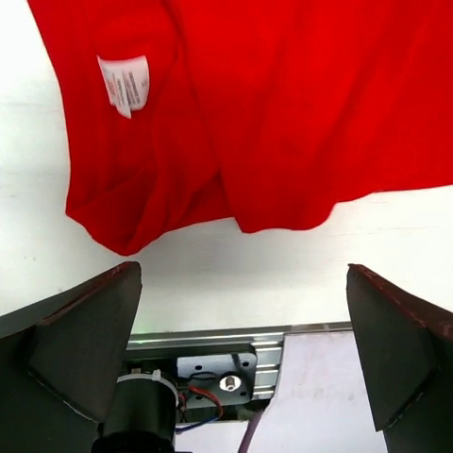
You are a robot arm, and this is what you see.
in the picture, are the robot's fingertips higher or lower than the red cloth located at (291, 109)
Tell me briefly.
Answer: In the picture, the robot's fingertips appear lower than the red cloth located at (291, 109).
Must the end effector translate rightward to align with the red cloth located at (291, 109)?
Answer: Yes
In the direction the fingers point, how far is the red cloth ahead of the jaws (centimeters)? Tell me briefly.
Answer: Estimated 11.2 cm.
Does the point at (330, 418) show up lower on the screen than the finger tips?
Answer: Yes.
